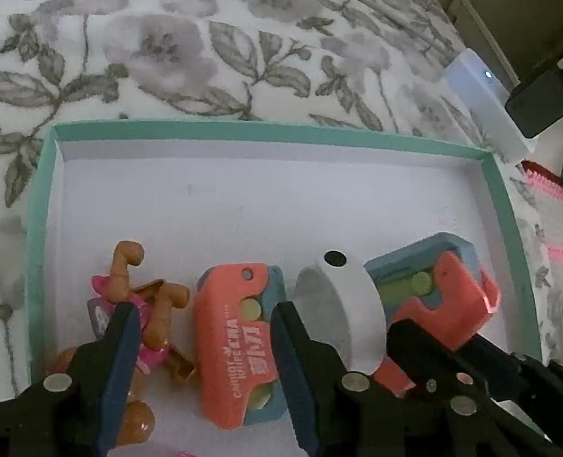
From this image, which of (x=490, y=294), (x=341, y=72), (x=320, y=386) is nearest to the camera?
(x=320, y=386)

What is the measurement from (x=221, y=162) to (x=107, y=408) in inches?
5.82

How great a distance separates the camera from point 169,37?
0.209m

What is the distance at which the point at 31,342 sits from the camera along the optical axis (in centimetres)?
11.1

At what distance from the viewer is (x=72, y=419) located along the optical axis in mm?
62

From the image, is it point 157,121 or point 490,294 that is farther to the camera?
point 157,121

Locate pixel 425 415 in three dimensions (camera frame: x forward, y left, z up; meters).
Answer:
(0.077, -0.036, -0.043)

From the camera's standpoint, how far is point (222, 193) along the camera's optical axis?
0.624 ft

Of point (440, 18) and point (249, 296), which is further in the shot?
point (440, 18)

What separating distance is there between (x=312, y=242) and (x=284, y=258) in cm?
1.9

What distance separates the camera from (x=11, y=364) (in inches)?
5.01

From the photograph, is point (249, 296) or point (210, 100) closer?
point (249, 296)

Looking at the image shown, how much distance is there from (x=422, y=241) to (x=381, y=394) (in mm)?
94

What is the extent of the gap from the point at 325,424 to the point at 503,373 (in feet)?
0.336

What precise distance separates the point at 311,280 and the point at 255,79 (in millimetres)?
141

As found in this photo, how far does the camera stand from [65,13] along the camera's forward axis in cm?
19.7

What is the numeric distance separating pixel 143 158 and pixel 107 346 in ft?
0.390

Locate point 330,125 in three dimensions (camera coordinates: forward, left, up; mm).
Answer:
(238, -33, 66)

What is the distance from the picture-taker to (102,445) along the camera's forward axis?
0.197ft

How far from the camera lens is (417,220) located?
23.5cm

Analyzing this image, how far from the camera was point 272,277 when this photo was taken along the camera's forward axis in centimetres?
16.4

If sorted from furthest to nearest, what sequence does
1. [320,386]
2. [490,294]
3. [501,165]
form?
[501,165] → [490,294] → [320,386]

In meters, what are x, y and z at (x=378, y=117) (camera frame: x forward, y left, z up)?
(0.259, -0.072, 0.079)
